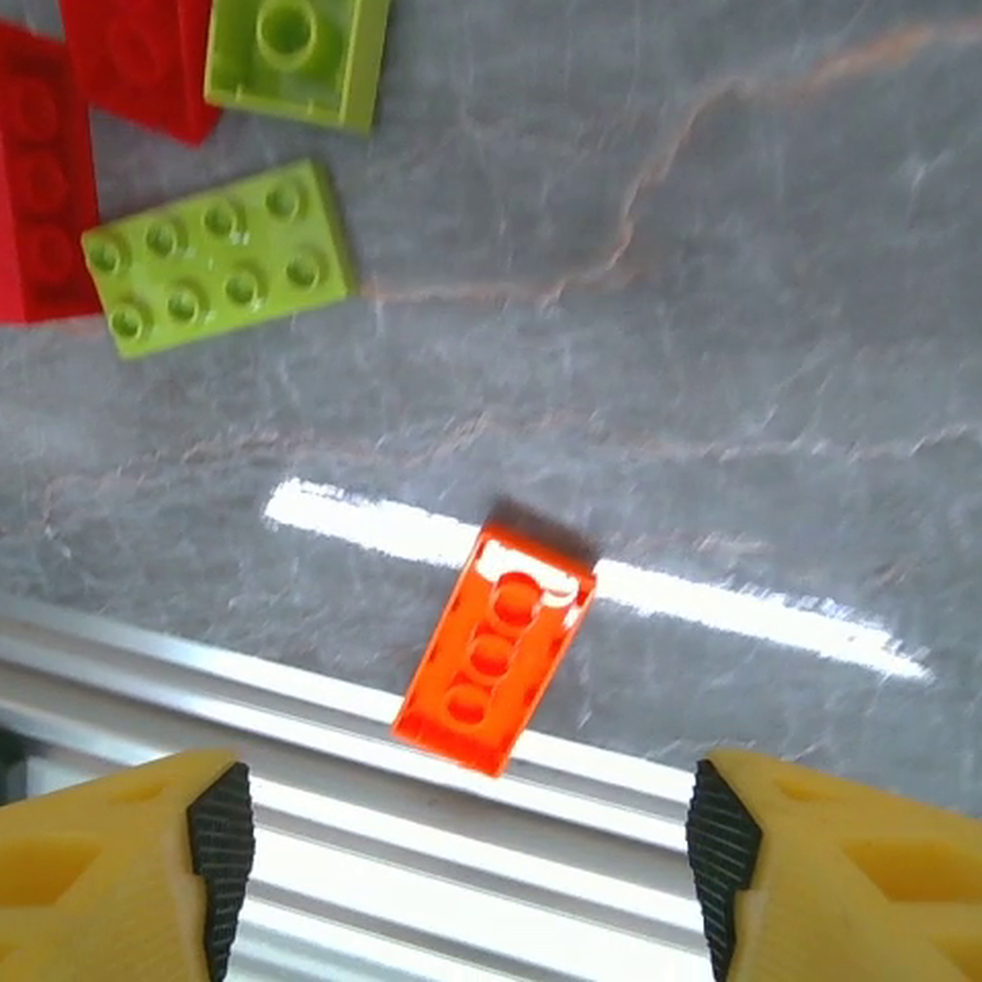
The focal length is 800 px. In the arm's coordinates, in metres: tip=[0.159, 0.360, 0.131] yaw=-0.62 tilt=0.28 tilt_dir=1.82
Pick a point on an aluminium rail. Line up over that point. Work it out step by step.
Aluminium rail: at (406, 864)
Spot straight below the gripper: (566, 502)
Gap right in the image ≈ -0.046 m
Gap up in the image ≈ -0.120 m
Image right, in the arm's axes = (cos(yaw), sin(yaw)) = (cos(-0.62), sin(-0.62)) = (0.814, -0.581)
Image up, in the arm's axes = (-sin(yaw), cos(yaw)) = (0.581, 0.814)
Move = gap right × image right + gap up × image up = -0.046 × (0.814, -0.581) + (-0.120) × (0.581, 0.814) = (-0.107, -0.071) m
New position = tip + move = (0.159, 0.360) + (-0.107, -0.071) = (0.052, 0.289) m
Distance to move = √((-0.107)² + (-0.071)²) = 0.128 m
Lined up to begin with (within 0.02 m)? 0.128 ≥ 0.02, so no
